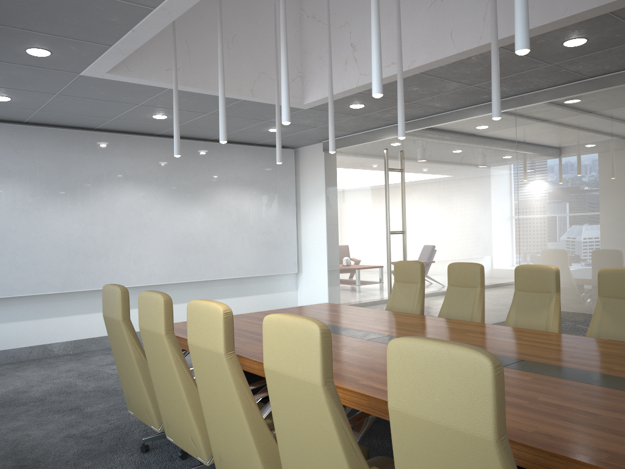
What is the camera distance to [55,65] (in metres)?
5.37

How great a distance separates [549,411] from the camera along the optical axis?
2562 mm

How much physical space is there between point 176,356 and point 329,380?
1573 mm

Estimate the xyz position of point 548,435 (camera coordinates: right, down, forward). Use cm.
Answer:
(99, 84, 226)

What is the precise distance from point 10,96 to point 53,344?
3773 mm

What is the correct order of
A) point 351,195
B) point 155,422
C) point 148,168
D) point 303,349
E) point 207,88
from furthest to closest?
point 351,195, point 148,168, point 207,88, point 155,422, point 303,349

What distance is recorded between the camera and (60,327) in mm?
8315

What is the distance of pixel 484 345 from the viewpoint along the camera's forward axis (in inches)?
159

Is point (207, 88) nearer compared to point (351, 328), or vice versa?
point (351, 328)

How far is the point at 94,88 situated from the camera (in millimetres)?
6233

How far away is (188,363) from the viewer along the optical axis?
298 inches

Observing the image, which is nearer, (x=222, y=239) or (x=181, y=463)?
(x=181, y=463)

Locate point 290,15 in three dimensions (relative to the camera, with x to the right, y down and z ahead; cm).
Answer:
(-29, -289, 715)

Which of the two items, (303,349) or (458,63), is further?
(458,63)

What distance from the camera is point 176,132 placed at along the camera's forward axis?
5.77m

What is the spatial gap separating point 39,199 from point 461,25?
20.6 feet

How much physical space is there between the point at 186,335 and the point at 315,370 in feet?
9.16

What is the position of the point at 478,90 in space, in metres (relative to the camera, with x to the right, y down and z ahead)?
(2.09, -1.81, 6.83)

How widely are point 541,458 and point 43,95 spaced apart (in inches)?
257

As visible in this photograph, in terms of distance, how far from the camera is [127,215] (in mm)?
8768

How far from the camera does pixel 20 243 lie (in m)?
7.80

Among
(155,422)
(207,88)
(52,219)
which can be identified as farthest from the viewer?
(52,219)

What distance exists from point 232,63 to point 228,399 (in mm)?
4726
